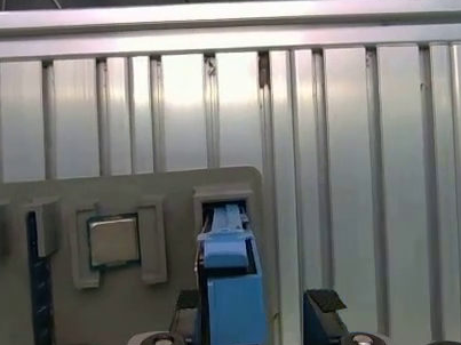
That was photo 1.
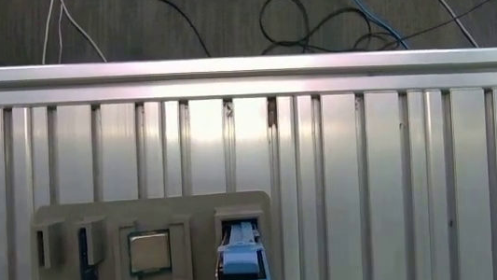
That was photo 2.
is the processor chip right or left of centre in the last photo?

Left.

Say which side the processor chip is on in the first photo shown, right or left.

Left.

